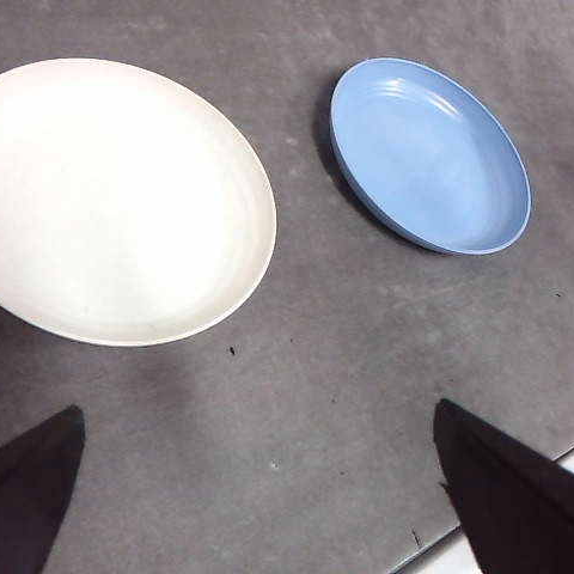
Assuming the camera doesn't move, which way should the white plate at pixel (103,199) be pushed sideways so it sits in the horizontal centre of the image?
right

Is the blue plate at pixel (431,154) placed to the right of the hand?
yep

